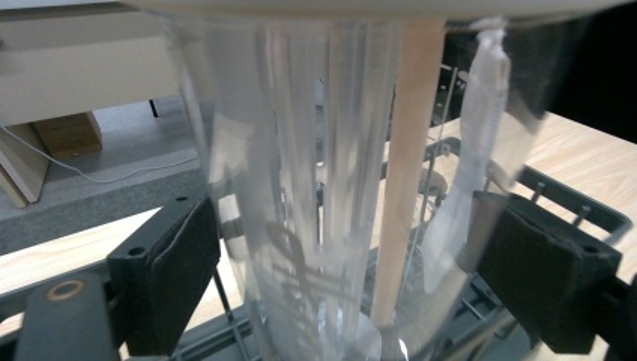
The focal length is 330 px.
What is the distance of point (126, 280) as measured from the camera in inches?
2.51

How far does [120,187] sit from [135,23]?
0.660 m

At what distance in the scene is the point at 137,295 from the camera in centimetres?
6.5

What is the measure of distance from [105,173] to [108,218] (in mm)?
331

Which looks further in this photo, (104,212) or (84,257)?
(104,212)

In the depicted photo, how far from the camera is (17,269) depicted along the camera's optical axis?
9.85 inches

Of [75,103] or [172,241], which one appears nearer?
[172,241]

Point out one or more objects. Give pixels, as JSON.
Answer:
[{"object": "clear plastic cup", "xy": [331, 197]}]

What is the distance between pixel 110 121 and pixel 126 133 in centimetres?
20.4

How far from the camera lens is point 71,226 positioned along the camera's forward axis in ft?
3.927

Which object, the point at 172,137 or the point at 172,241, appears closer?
the point at 172,241

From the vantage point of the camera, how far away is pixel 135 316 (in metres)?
0.066

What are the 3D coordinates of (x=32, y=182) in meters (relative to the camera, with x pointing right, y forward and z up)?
(-1.163, 1.313, -0.008)

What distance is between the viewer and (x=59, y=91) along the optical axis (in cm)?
122.2

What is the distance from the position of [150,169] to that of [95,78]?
0.428 m

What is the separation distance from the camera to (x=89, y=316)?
0.173ft

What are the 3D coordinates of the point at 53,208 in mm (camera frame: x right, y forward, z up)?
(-1045, 1273, -108)

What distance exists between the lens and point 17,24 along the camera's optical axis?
1.070m
